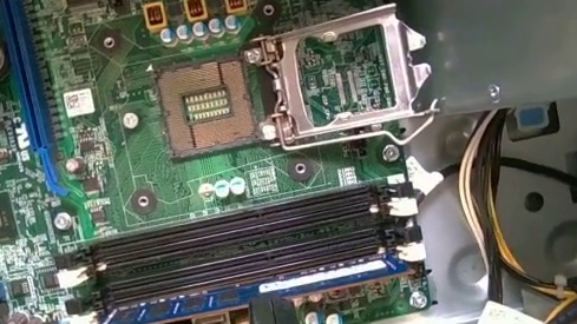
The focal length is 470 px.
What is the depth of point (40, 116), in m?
0.20
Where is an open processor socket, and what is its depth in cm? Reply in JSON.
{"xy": [209, 106], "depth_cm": 21.5}
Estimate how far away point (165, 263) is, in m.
0.22
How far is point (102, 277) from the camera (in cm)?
21.3
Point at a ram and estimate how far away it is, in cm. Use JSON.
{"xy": [169, 303], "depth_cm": 20.6}
